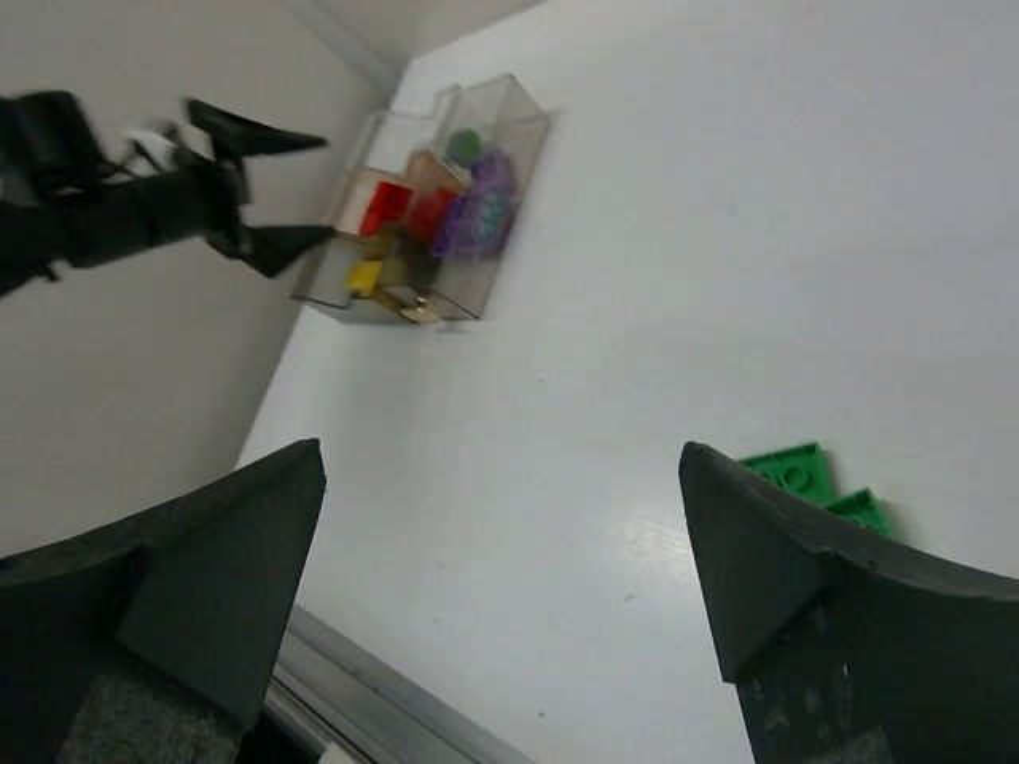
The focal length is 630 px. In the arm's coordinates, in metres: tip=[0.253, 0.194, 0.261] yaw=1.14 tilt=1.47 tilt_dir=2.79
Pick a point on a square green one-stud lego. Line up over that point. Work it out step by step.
Square green one-stud lego: pixel (798, 470)
Spot straight below the gripper: (820, 617)
Error right in the image: about 0.010 m, after correcting for the viewing angle (in raw pixels, the point is left of the landing spot)
Error up in the image: about 0.071 m
Image right, in the arm's axes = (cos(yaw), sin(yaw)) = (cos(1.14), sin(1.14)) = (0.418, 0.909)
Image up, in the arm's axes = (-sin(yaw), cos(yaw)) = (-0.909, 0.418)
Move = error right * image right + error up * image up = 0.010 * (0.418, 0.909) + 0.071 * (-0.909, 0.418) = (-0.060, 0.039) m
Target = tip + move = (0.253, 0.194) + (-0.060, 0.039) = (0.193, 0.233) m
Distance to move = sqrt((-0.060)^2 + 0.039^2) = 0.072 m
Lined up already (within 0.02 m)? 0.072 >= 0.02, so no
